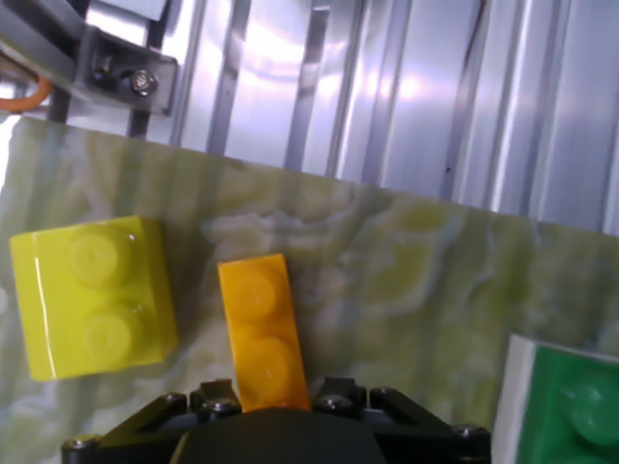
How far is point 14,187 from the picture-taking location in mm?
282

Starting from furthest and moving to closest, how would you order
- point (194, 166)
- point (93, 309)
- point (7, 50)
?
point (194, 166) → point (93, 309) → point (7, 50)

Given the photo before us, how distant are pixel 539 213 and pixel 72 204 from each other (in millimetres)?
232

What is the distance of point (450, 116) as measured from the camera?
0.296 m

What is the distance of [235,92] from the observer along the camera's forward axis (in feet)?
0.954

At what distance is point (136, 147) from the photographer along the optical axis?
0.286 m

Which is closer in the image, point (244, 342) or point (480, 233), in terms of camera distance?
point (244, 342)

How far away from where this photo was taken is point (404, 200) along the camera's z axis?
0.292 meters

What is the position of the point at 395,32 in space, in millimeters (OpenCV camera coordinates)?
(43, -101, 296)

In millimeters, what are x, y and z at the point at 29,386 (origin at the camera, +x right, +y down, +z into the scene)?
(-137, 75, 282)

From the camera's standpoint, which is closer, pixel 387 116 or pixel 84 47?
pixel 84 47

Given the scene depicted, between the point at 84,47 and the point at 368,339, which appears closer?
the point at 84,47

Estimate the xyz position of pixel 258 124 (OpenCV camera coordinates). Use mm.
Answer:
(-26, -54, 291)

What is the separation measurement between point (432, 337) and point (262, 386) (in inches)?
3.69

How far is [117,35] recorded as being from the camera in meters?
0.288

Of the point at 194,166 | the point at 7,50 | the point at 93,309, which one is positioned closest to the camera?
the point at 7,50

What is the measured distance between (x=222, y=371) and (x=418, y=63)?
18.3 cm

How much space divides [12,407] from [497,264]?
0.248m

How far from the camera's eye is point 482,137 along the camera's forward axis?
297 mm

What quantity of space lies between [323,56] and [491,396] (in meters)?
0.189

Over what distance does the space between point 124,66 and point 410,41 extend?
0.464 feet

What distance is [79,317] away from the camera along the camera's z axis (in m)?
0.242

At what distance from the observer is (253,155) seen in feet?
0.953
